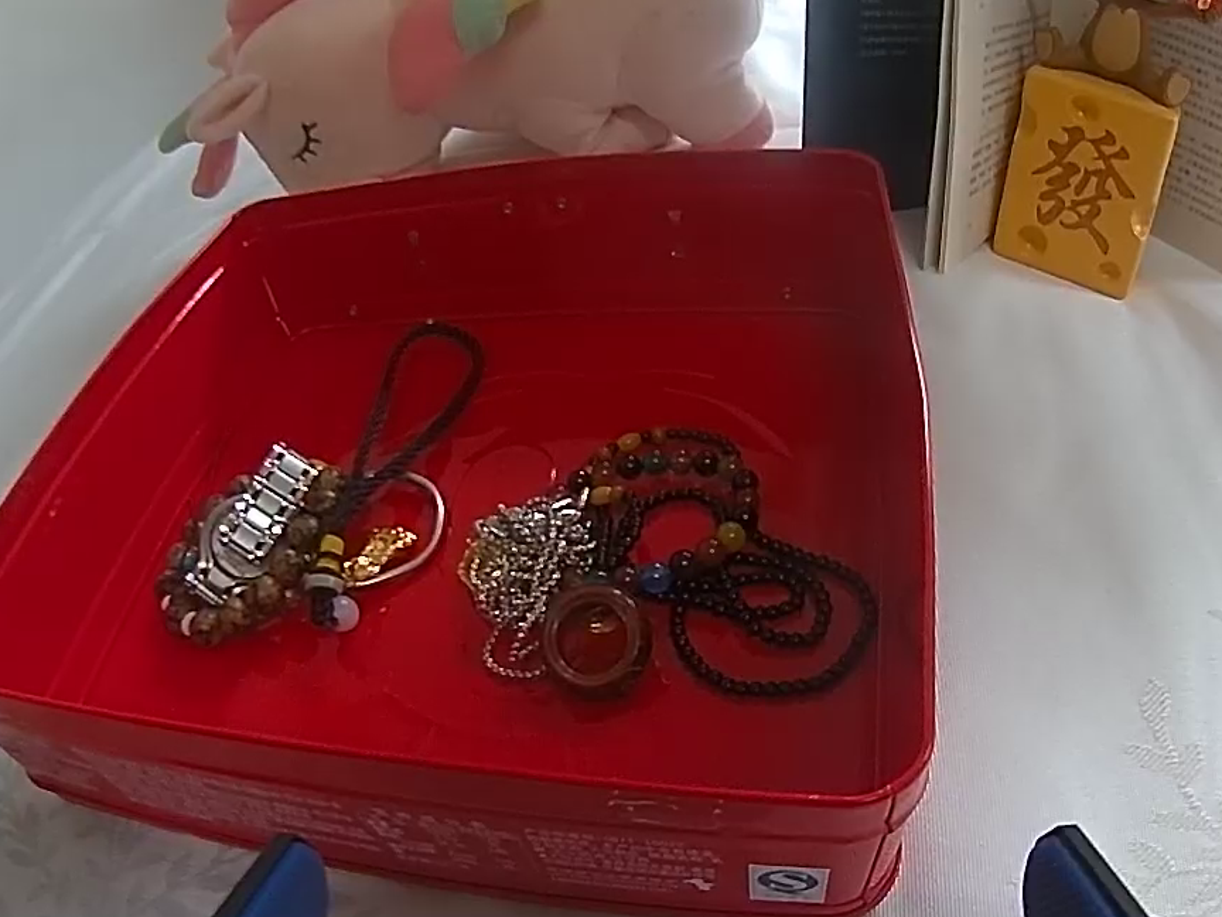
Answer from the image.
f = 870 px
In image coordinates where x increases rightward, what sign, positive or negative, does the horizontal displacement from the silver watch to the yellow block at 1086,191 have? -> positive
Between the silver watch and the image centre, which has the larger pixel x-coordinate, the centre or the object? -> the centre
Is pulling the round amber pendant to the left in the photo a way to move it away from the yellow block at 1086,191? -> yes
If the yellow block at 1086,191 and the round amber pendant were each packed in a box cut exactly to size, which box would the round amber pendant go into, the bigger box or the smaller box? -> the smaller box
If the photo were flipped vertically, which side would the red tin box at 422,814 be on, left or right? -> left
If each were laid down on its own shelf, which would need the shorter shelf, the yellow block at 1086,191 or the round amber pendant? -> the round amber pendant
